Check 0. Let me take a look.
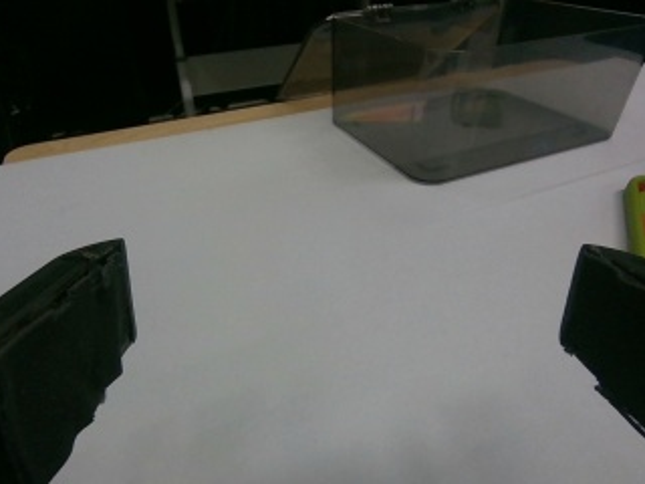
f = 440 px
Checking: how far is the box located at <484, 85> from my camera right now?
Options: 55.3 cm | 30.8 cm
30.8 cm
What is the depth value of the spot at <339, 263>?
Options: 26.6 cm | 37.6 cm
26.6 cm
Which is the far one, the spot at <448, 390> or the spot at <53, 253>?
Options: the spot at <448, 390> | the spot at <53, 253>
the spot at <53, 253>
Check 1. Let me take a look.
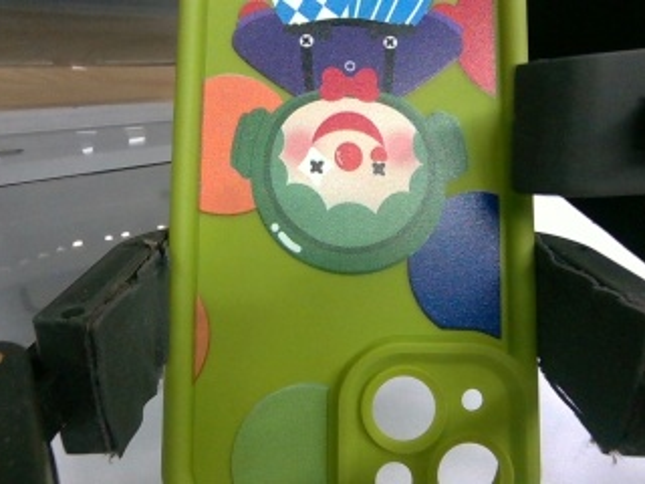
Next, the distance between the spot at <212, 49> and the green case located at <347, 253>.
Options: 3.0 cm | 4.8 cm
4.8 cm
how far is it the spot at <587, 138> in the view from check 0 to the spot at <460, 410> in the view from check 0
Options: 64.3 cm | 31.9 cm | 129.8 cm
31.9 cm
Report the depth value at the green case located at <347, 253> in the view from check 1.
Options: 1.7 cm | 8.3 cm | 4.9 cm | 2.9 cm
8.3 cm
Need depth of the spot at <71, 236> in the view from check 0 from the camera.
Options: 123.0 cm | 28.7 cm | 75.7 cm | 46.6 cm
28.7 cm
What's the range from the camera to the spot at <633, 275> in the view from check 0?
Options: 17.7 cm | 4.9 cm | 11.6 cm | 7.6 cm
7.6 cm
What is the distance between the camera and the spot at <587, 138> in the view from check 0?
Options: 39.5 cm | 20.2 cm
39.5 cm
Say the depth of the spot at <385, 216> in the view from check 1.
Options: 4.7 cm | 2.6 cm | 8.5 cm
8.5 cm
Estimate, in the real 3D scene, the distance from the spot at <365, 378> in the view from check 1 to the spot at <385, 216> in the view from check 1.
3.0 cm
